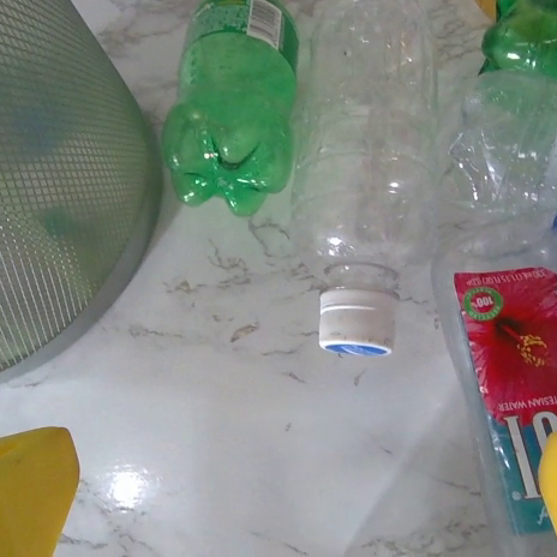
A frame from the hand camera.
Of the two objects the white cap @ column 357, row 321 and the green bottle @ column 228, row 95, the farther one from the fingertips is the green bottle.
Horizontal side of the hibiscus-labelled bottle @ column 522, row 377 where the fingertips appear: left
